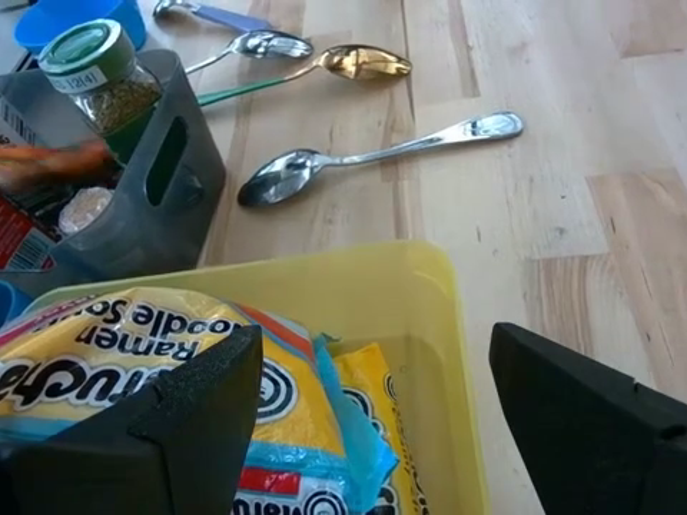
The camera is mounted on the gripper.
(1) how far to strafe and how far to raise or lower to aim at the green-lidded jar
Solution: Approximately 12.8 cm to the left and 6.8 cm up.
(2) how far to strafe and how far to raise or lower to aim at the silver spoon located at (282, 178)
Solution: Approximately 4.4 cm to the left and 0.6 cm up.
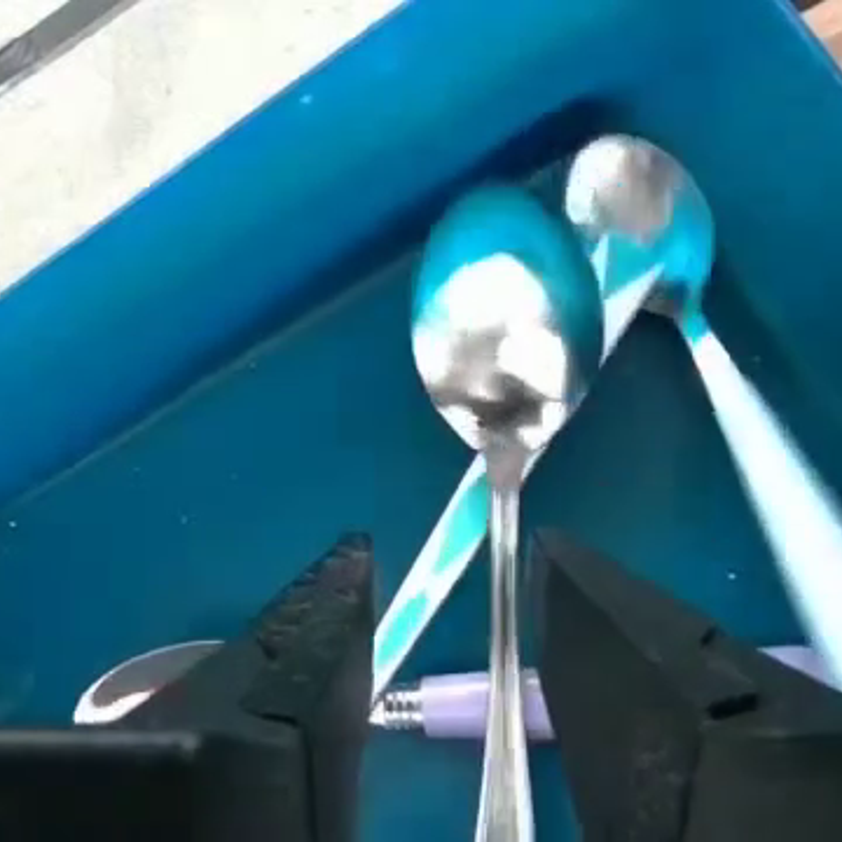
(3) how far to strafe and how far to raise or lower to aim at the silver spoon located at (506, 316)
Solution: Approximately 1.2 cm to the right and 2.8 cm up.
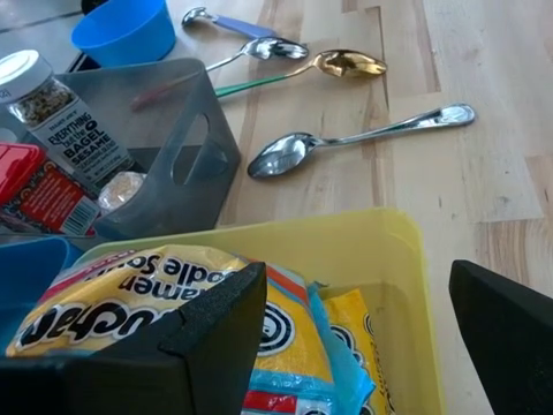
(4) how far to strafe and how far to raise or lower to aim at the spice jar located at (19, 84)
Solution: Approximately 20.9 cm to the left and 5.1 cm up.
